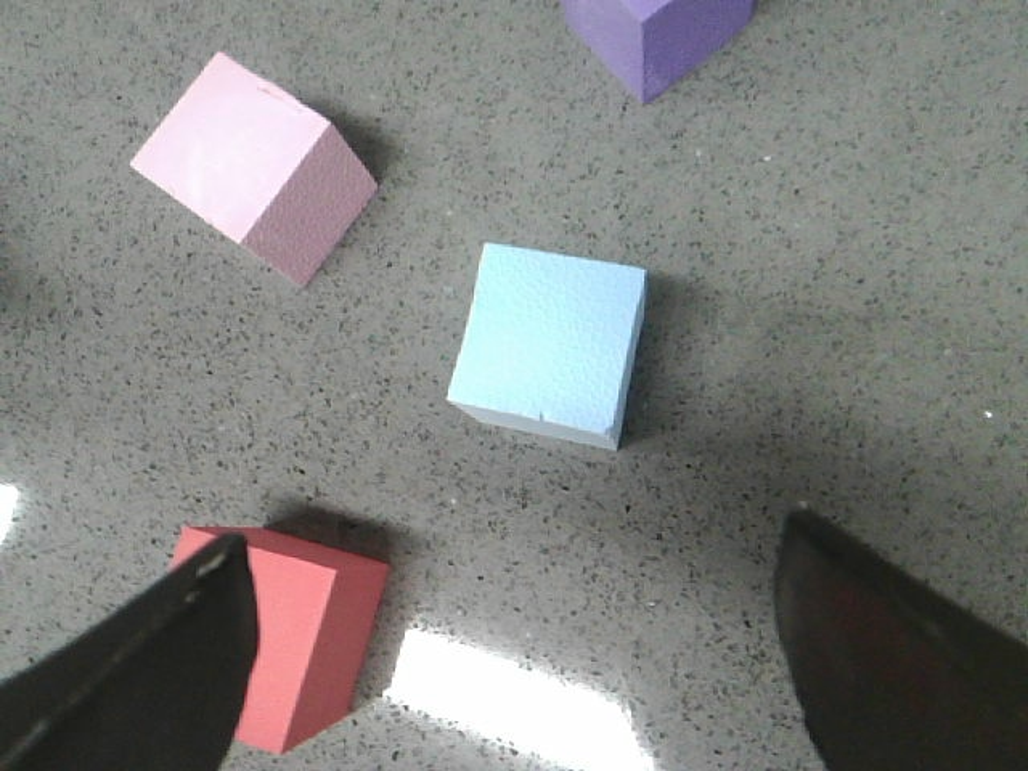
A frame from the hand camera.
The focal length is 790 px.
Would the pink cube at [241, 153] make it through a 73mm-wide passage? yes
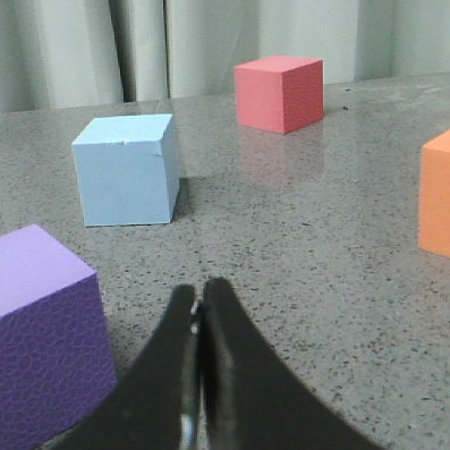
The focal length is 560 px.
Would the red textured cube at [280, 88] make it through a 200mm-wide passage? yes
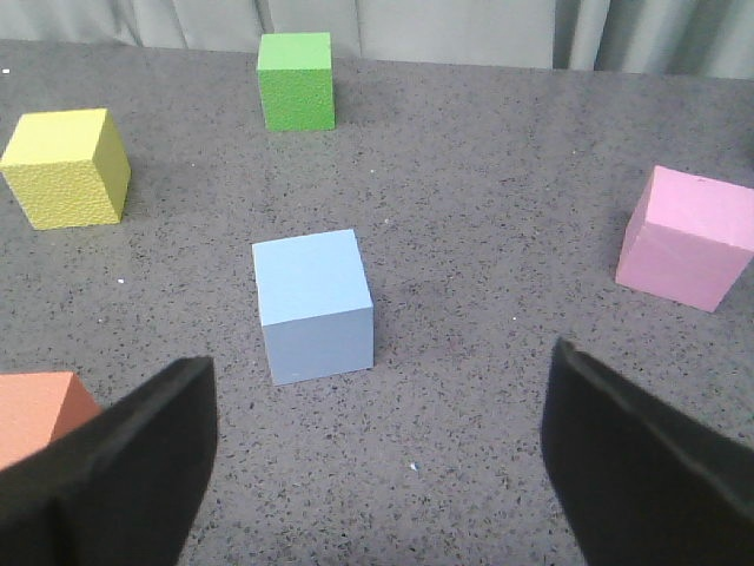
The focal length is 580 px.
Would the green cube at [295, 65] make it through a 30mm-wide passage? no
